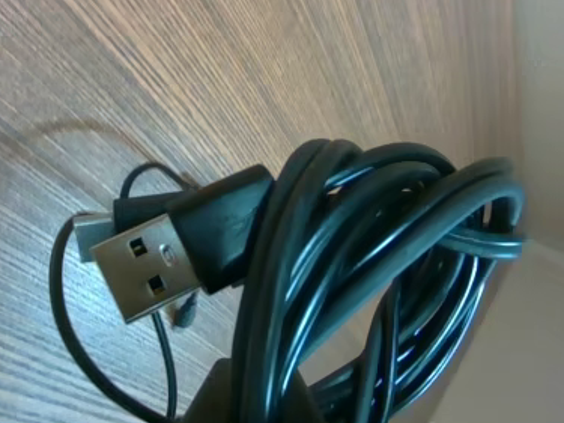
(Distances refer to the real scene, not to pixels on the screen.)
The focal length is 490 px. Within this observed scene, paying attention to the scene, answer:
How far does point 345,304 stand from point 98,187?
0.559 ft

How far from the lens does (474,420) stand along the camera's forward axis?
82.6cm

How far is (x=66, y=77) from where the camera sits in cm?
19.7

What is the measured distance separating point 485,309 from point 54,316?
2.773ft

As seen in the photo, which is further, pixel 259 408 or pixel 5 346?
pixel 5 346

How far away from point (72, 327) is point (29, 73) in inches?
4.86

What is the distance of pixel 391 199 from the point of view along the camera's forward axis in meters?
0.096

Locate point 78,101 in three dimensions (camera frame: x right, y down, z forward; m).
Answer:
(-0.087, -0.047, 0.204)

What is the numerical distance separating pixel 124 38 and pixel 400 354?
173 millimetres

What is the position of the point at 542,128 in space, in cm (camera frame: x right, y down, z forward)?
(35.4, -11.3, 67.9)

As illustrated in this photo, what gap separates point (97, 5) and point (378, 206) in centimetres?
16.3

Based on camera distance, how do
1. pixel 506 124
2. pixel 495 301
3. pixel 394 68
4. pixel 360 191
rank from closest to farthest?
pixel 360 191 < pixel 394 68 < pixel 506 124 < pixel 495 301

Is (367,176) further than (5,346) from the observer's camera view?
No

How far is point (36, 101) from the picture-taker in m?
0.191

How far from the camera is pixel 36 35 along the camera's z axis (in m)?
0.183

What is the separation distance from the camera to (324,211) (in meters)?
0.089

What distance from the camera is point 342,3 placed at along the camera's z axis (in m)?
0.317

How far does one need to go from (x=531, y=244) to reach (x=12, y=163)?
3.106 ft

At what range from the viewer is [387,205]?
0.313 feet

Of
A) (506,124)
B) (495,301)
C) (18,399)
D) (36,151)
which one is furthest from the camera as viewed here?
(495,301)

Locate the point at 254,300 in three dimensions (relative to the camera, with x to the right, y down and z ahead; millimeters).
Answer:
(-4, 14, 79)

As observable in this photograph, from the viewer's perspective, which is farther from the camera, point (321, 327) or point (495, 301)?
point (495, 301)

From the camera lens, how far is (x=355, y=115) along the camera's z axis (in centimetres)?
36.9
